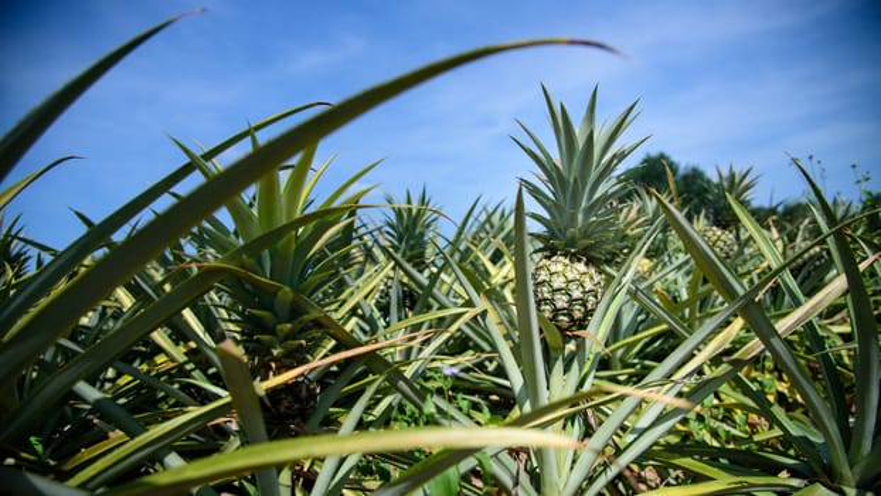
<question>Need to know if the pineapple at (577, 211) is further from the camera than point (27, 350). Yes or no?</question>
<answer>yes</answer>
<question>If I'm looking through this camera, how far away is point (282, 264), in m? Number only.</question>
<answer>0.523</answer>
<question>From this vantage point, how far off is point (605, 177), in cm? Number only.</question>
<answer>79.0</answer>
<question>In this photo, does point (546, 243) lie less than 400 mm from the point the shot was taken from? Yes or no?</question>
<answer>no</answer>
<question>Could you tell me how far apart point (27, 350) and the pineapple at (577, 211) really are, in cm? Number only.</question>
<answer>63.7</answer>
